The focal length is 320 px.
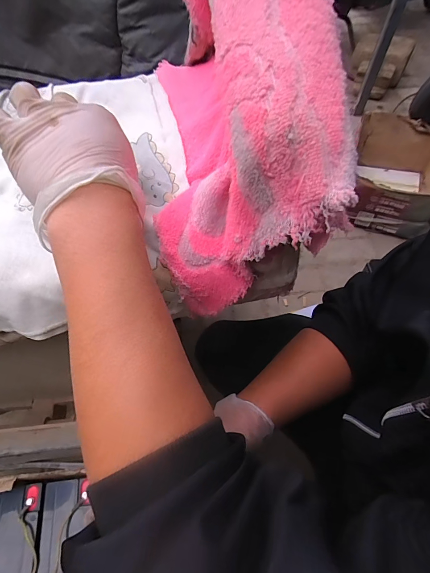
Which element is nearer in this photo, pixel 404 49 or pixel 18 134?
pixel 18 134

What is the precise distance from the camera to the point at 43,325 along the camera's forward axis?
27.5cm

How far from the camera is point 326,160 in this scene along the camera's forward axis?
184 mm

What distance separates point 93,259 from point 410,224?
3.720 ft

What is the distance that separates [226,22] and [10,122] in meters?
0.155

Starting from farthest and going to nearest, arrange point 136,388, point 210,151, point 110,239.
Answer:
point 210,151 → point 110,239 → point 136,388

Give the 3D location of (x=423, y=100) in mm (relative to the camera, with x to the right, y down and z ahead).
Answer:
(776, -682, 1334)

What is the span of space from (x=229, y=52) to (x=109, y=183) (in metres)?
0.103

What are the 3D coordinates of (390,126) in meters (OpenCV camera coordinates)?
(0.583, -0.521, 1.171)

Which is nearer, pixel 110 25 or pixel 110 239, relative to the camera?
pixel 110 239

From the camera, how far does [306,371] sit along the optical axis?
0.337 metres

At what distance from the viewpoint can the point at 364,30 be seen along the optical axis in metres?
1.808

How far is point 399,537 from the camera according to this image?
116 millimetres

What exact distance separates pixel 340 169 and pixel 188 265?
124 millimetres

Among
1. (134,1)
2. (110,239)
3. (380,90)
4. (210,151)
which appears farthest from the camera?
(380,90)

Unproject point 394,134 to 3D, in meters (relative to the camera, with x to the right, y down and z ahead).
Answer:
(0.603, -0.502, 1.188)

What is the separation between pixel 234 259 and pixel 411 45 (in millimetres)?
1931

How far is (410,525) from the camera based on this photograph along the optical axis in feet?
0.394

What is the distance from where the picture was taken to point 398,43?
1.595m

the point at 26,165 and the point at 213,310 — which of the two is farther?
the point at 213,310

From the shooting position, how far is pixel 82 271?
0.176 m

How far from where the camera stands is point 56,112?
0.230m

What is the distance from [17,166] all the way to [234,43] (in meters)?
0.159
